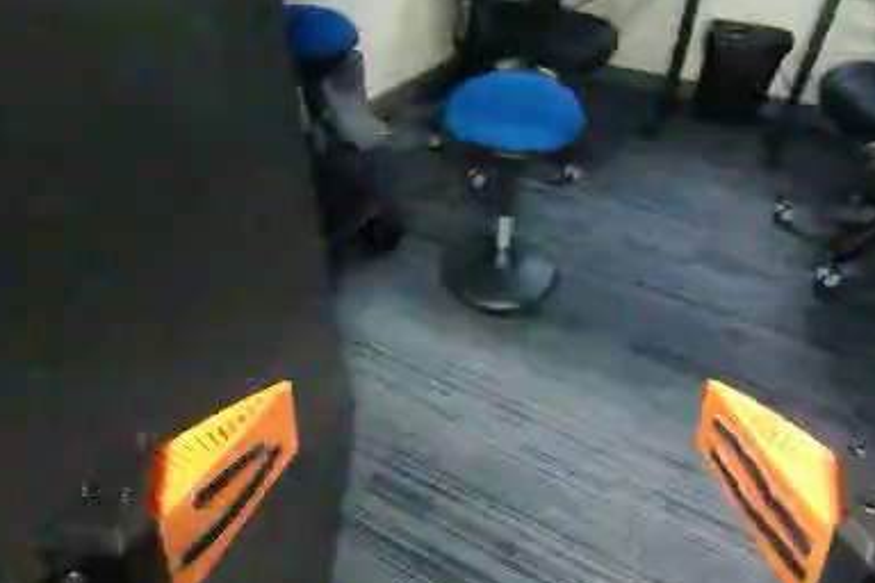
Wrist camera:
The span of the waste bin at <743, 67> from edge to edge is 1 ft.
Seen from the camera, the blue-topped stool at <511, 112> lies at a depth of 4 ft.
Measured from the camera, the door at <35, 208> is 1 ft away.
